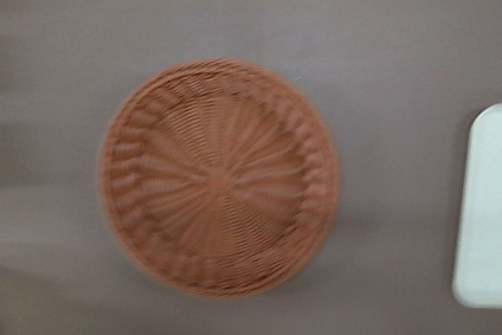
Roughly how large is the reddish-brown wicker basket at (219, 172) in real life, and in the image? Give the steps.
Real size ≈ 28.8 cm
Edge pixels: (200, 62), (239, 297)
Size in pixels = √((239 − 200)² + (297 − 62)²) = 238 px
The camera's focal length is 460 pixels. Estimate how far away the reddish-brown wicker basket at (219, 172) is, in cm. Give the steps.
Distance = focal length × real size ÷ size in pixels = 460 × 28.8 ÷ 238 = 55.7 cm
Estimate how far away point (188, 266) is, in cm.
60.7
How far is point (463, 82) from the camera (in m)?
0.571
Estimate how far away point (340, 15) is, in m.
0.562
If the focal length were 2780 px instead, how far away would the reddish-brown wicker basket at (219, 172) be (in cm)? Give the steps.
Distance = focal length × real size ÷ size in pixels = 2780 × 28.8 ÷ 238 = 336.4 cm
